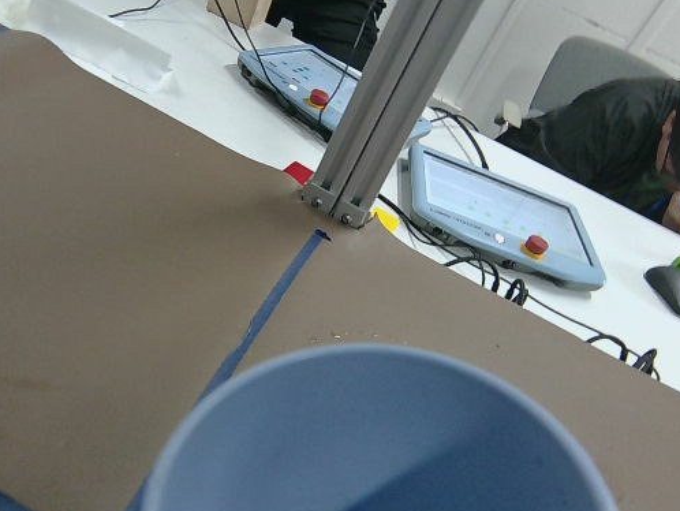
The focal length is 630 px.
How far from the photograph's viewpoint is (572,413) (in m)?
0.536

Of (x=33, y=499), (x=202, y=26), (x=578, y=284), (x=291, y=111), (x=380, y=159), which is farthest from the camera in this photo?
(x=202, y=26)

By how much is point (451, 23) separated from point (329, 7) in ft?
3.461

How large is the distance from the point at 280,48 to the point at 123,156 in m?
0.618

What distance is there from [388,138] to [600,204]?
0.804 m

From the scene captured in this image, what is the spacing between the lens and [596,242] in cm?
107.0

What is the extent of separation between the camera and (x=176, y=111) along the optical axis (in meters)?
0.863

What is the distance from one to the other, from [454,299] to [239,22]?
32.43 inches

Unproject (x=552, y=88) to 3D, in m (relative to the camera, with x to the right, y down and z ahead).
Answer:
(0.628, -0.497, 1.895)

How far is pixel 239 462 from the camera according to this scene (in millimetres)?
189

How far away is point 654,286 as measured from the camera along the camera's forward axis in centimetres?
101.9

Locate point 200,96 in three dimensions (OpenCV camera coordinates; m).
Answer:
(-0.207, -0.236, 0.919)

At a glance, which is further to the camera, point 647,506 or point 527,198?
point 527,198

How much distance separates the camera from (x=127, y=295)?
432 mm

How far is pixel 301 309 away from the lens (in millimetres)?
496

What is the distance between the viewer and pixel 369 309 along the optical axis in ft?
1.742

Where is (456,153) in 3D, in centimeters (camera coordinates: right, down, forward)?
(20.1, -17.6, 109.6)

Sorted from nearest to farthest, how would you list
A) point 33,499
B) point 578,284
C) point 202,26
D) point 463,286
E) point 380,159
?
1. point 33,499
2. point 380,159
3. point 463,286
4. point 578,284
5. point 202,26

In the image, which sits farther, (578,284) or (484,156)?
(484,156)

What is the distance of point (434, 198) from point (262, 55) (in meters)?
0.396

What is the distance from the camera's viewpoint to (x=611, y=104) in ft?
4.537

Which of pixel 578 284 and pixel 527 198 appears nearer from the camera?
pixel 578 284

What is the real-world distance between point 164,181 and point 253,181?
0.091m
